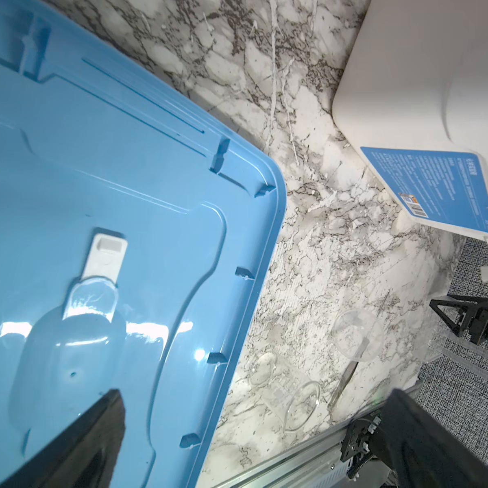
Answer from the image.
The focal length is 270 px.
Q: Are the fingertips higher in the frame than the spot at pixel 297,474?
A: Yep.
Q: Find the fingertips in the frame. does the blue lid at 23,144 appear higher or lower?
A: Higher.
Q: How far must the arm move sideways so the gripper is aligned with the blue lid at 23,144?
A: Left by 10.7 centimeters.
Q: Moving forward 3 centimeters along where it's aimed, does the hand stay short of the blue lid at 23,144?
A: Yep.
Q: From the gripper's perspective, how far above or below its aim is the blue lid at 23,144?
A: Up by 7.2 centimeters.
